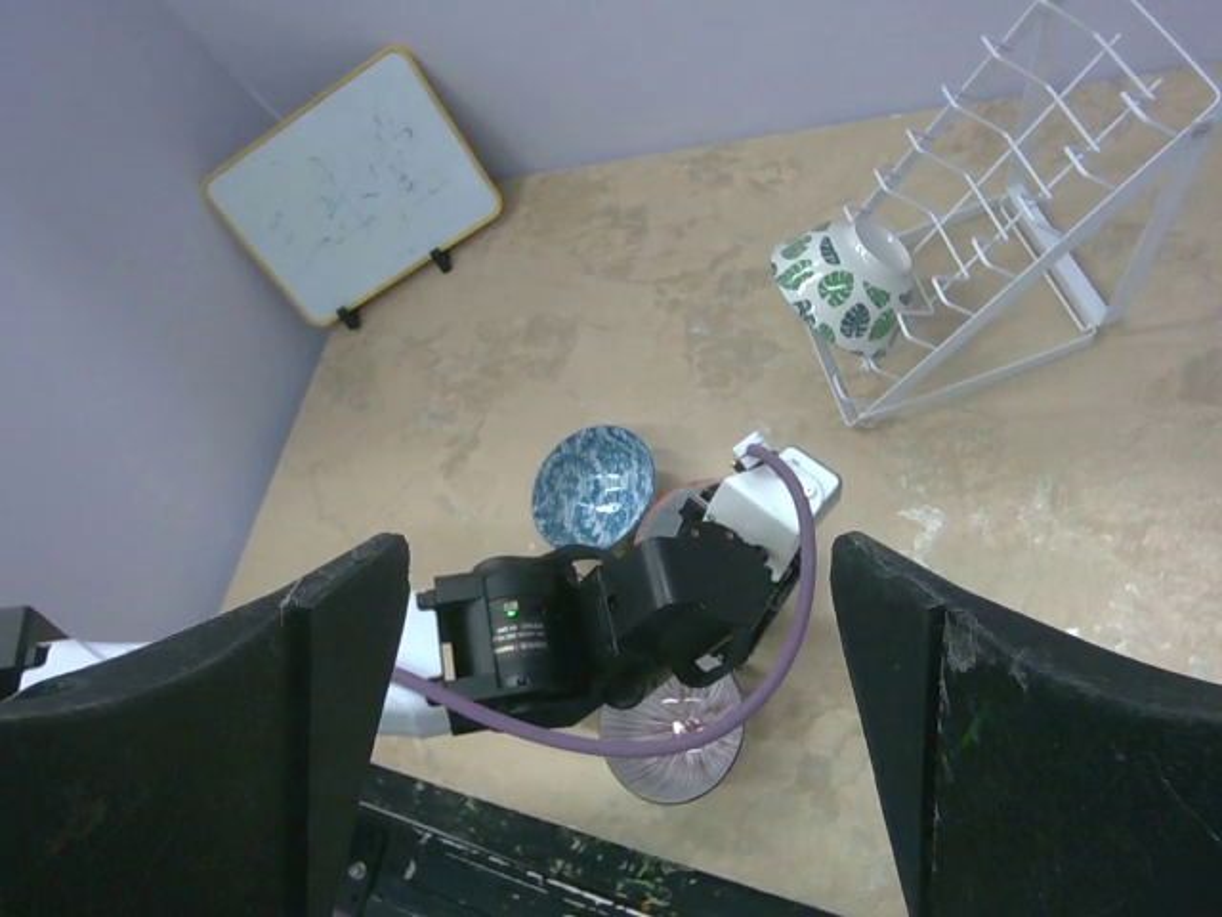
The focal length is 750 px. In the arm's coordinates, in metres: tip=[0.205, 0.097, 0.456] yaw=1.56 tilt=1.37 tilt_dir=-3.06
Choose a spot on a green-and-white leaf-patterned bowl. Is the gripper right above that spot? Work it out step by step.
Green-and-white leaf-patterned bowl: at (842, 276)
Going straight down, the gripper lands at: (902, 752)
Offset right in the picture ~ 0.026 m (measured in the arm's xy plane; from this camera angle, the point appears left of the landing spot)
Offset up in the picture ~ 0.303 m
Picture right, in the arm's axes = (cos(yaw), sin(yaw)) = (cos(1.56), sin(1.56)) = (0.011, 1.000)
Picture up, in the arm's axes = (-sin(yaw), cos(yaw)) = (-1.000, 0.011)
Move = offset right * picture right + offset up * picture up = 0.026 * (0.011, 1.000) + 0.303 * (-1.000, 0.011) = (-0.303, 0.029) m
Target = tip + move = (0.205, 0.097) + (-0.303, 0.029) = (-0.098, 0.126) m
Distance to move = sqrt((-0.303)**2 + 0.029**2) = 0.304 m
Lined up (within 0.02 m)? 0.304 >= 0.02, so no
